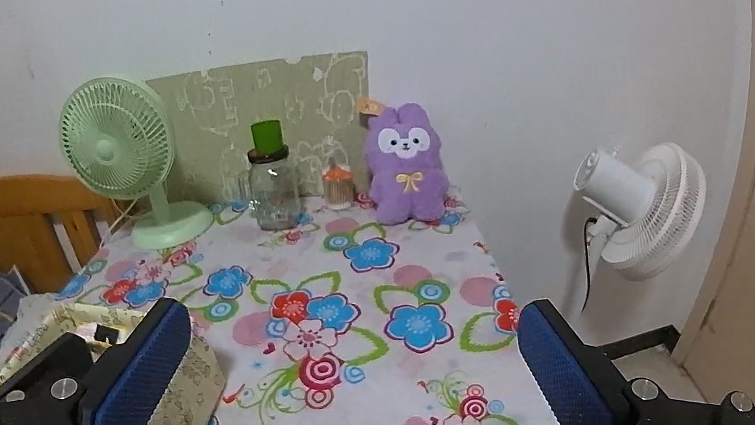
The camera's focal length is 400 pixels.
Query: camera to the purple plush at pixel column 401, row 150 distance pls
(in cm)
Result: 69.1
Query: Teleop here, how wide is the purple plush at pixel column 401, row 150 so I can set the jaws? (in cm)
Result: 12.6
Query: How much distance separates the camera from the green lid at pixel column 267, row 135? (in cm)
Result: 65.5
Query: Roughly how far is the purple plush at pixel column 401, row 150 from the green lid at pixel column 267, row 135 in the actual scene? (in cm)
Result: 23.1
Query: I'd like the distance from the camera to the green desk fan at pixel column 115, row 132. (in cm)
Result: 54.3
